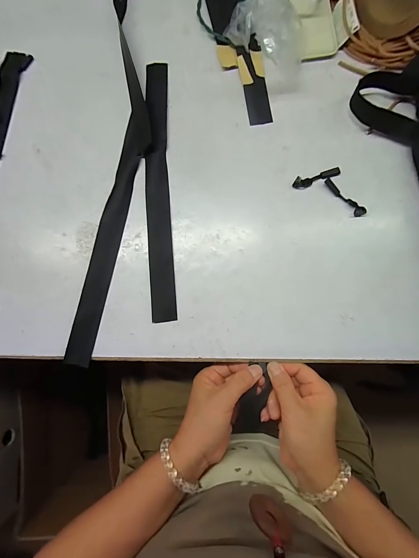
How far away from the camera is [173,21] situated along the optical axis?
37.9 cm

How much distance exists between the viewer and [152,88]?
36.9 centimetres

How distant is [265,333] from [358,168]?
0.239 metres

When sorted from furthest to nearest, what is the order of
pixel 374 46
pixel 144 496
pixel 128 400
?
pixel 128 400
pixel 374 46
pixel 144 496

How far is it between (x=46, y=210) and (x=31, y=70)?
21.5cm

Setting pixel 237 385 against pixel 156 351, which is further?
pixel 156 351

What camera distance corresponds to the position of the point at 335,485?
0.836ft

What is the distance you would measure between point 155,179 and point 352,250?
268 millimetres

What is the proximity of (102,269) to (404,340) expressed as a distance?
1.237ft

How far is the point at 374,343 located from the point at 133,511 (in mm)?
314

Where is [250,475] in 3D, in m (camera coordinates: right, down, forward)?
(0.045, 0.217, 0.295)

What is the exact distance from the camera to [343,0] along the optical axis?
343 mm

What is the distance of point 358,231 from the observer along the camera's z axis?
335mm

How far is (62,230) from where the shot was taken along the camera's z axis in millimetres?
350

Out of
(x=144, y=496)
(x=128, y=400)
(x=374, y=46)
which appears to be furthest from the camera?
(x=128, y=400)

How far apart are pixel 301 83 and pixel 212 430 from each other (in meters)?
0.445

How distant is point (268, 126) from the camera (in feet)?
1.166

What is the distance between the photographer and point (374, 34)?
342 millimetres

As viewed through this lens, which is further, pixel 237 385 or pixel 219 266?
pixel 219 266

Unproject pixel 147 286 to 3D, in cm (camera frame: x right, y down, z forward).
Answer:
(-7.7, 0.9, 33.5)

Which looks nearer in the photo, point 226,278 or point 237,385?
point 237,385

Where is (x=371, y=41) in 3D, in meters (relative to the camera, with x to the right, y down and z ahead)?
(0.208, -0.304, 0.343)

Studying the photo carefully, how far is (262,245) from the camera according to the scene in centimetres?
33.4
